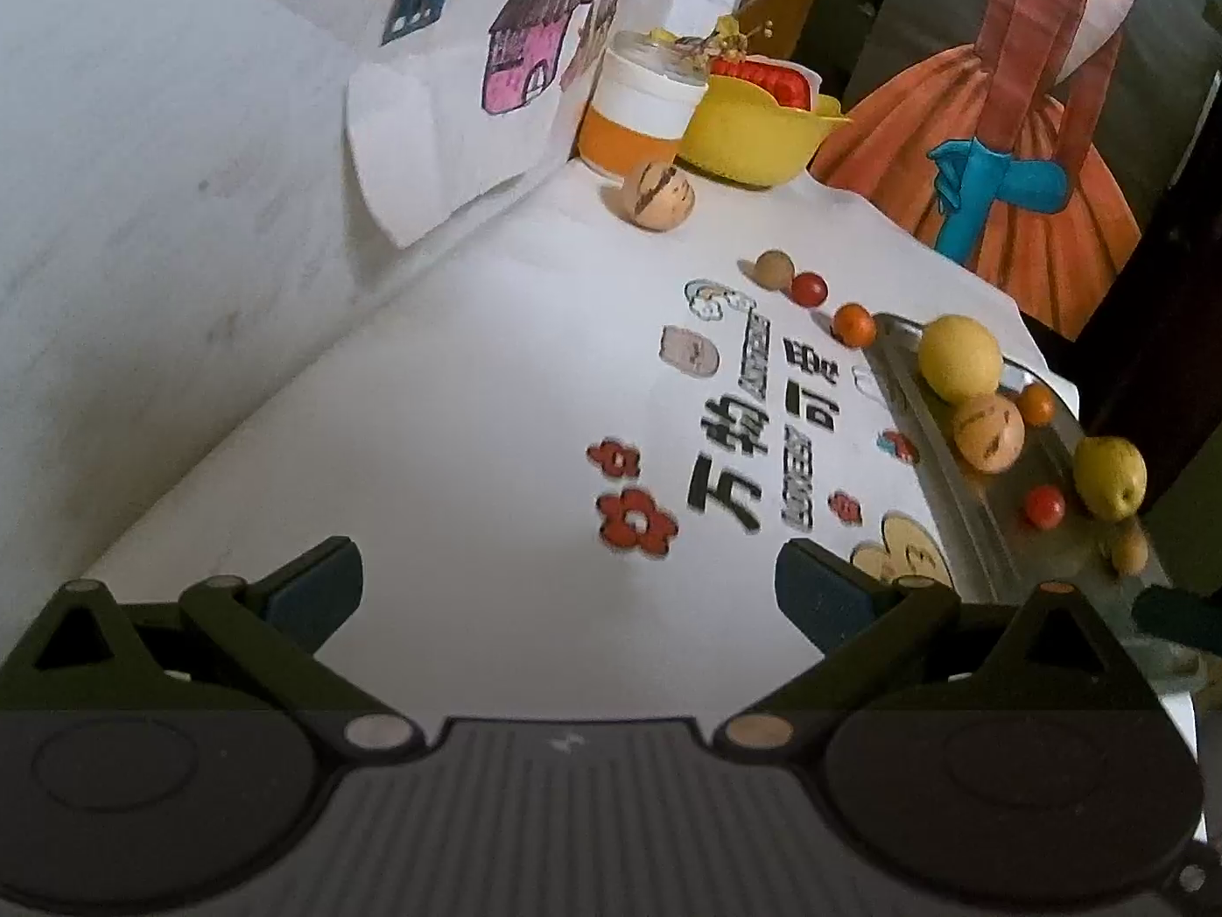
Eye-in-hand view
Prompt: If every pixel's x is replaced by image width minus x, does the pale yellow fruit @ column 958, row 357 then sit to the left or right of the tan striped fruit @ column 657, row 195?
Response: Left

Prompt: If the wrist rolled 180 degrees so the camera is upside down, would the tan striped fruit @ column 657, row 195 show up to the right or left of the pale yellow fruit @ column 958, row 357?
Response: Right

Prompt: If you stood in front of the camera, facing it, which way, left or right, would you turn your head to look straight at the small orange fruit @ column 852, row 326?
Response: Left

